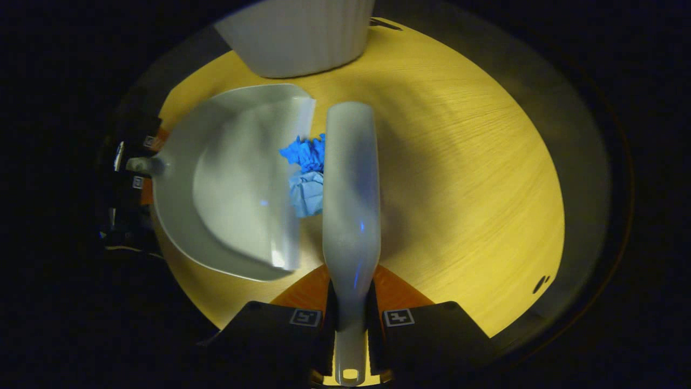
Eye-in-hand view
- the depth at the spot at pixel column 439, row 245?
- ~13.9 cm
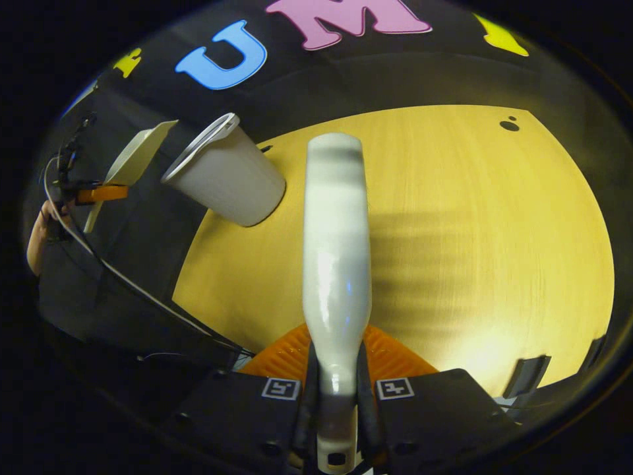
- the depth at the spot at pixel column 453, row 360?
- ~17.7 cm
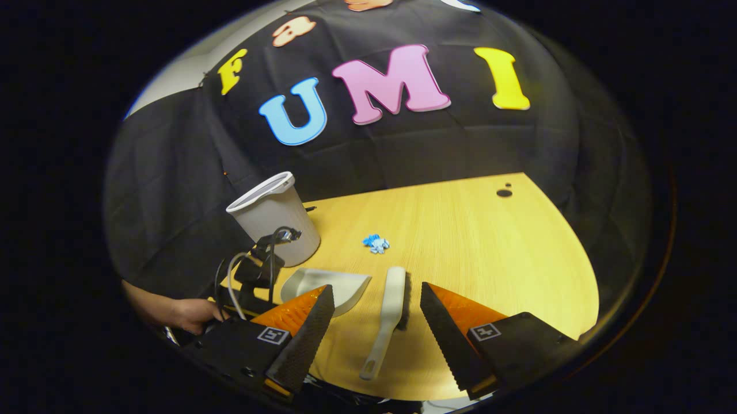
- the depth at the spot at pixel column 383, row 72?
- ~32.7 cm
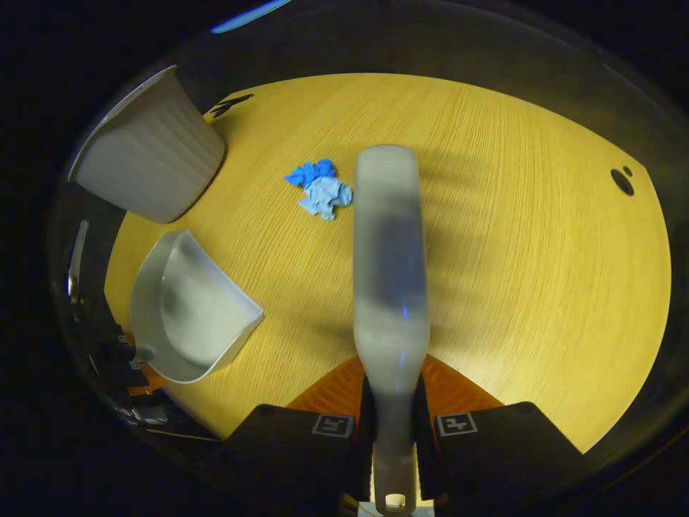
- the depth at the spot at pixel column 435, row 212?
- ~19.3 cm
